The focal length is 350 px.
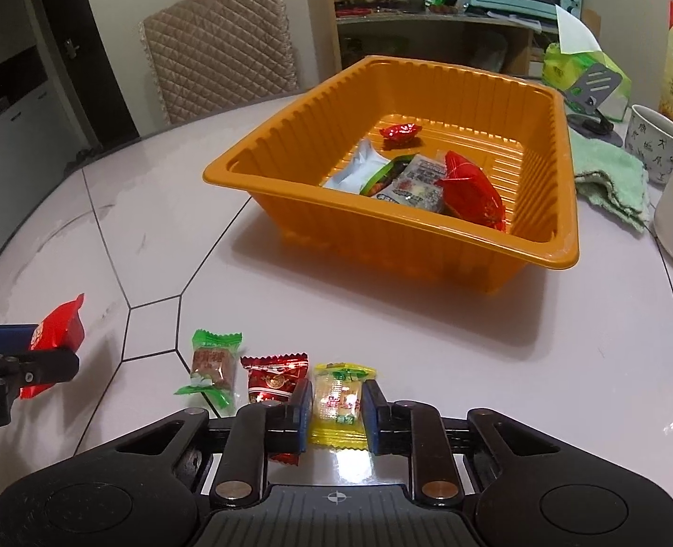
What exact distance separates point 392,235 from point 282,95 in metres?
0.380

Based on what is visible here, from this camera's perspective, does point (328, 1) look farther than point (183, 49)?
No

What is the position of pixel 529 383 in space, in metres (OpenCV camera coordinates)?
(0.104, 0.057, 0.162)

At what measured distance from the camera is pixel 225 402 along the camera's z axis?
171 millimetres

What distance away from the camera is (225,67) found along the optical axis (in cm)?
87.6

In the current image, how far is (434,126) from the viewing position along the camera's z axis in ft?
1.143

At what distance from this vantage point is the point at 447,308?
200 millimetres

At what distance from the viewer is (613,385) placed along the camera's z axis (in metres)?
0.150

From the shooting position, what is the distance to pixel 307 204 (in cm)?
19.8

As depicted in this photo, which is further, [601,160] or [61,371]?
[601,160]

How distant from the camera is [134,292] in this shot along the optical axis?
0.786ft

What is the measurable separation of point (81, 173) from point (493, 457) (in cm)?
60.3

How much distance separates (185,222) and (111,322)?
10.8 centimetres

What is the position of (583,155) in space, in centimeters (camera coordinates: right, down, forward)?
(22.9, -11.6, 25.7)

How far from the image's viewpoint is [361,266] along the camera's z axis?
228 millimetres

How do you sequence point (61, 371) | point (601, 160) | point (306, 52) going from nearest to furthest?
point (61, 371) < point (601, 160) < point (306, 52)

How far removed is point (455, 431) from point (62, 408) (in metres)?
0.250

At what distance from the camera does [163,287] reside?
238mm

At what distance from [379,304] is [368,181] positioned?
0.092m

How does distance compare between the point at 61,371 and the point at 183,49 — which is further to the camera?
the point at 183,49

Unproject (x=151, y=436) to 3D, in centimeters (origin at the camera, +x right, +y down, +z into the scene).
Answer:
(-4.6, 3.9, 7.2)

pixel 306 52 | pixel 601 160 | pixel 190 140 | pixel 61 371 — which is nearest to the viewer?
pixel 61 371

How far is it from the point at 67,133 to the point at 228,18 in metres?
2.332
